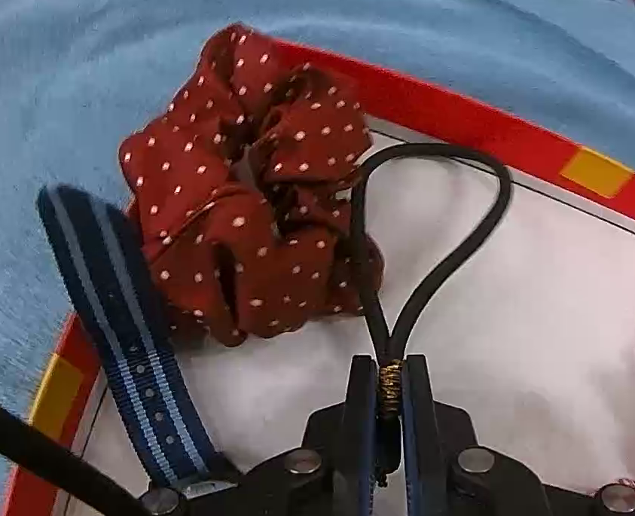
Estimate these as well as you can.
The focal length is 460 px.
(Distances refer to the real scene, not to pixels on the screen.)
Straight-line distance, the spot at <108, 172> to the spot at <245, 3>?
4.3 inches
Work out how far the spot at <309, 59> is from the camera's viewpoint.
5.9 inches
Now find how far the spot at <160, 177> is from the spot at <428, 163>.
3.9 inches
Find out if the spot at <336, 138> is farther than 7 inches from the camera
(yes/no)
No
